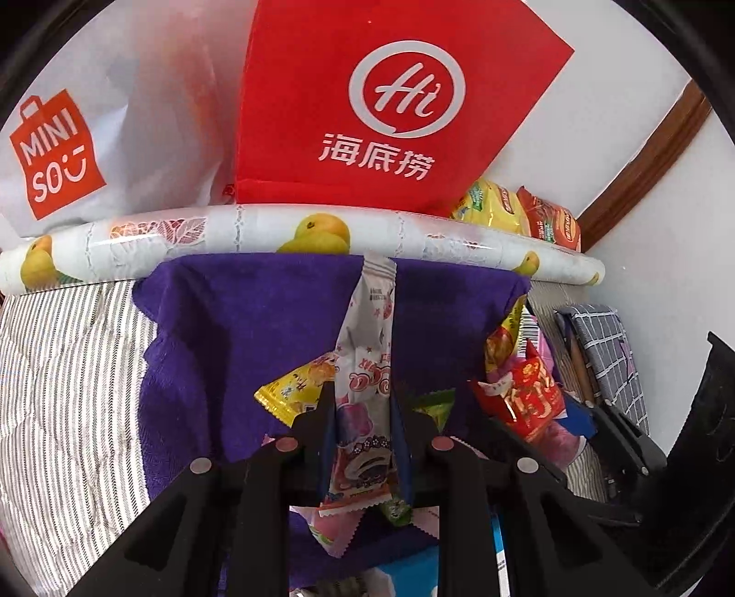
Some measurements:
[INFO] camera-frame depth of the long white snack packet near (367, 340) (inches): 4
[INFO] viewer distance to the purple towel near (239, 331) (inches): 7
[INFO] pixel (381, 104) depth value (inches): 6
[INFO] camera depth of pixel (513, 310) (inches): 8
